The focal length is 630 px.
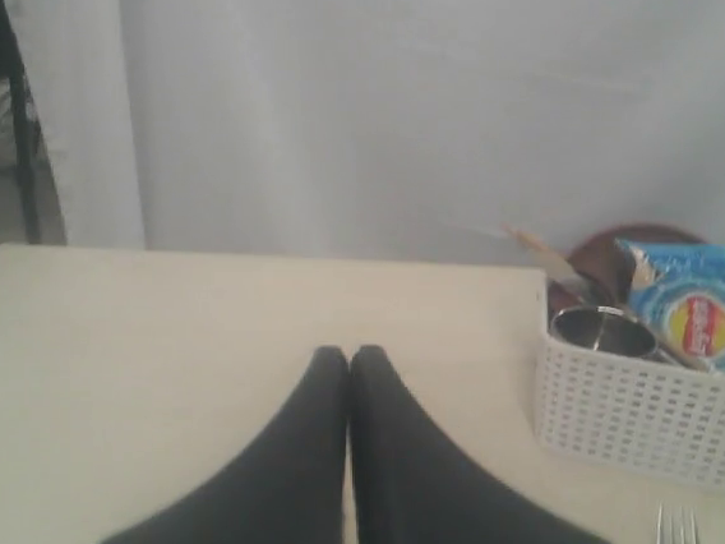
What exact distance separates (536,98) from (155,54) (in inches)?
19.96

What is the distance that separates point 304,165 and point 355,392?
76.1cm

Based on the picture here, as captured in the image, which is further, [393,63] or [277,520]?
[393,63]

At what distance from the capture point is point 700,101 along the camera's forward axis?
887 millimetres

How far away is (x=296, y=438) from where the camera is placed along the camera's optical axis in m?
0.082

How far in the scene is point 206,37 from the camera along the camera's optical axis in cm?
73.5

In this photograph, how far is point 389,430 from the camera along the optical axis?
0.277 ft

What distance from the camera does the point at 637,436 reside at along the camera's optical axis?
42.1 centimetres

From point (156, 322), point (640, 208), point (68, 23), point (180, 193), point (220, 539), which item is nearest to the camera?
point (220, 539)

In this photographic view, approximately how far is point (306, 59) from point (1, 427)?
543mm

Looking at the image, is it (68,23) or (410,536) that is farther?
(68,23)

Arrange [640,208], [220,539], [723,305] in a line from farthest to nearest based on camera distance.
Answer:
1. [640,208]
2. [723,305]
3. [220,539]

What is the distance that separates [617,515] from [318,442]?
380 millimetres

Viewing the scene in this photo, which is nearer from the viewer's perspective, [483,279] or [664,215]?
[483,279]

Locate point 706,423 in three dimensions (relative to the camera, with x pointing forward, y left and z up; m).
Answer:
(0.404, -0.214, -0.094)

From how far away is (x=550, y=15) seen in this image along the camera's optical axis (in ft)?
2.726

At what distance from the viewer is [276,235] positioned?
0.858 meters

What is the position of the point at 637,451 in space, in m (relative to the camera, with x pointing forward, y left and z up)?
(0.427, -0.181, -0.117)

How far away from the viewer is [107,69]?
2.272 feet

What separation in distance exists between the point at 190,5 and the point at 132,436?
516 millimetres

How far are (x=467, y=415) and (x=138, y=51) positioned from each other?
55.5 centimetres

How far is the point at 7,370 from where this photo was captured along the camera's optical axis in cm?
47.7

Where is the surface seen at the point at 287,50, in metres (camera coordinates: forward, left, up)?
(0.772, 0.093, 0.277)
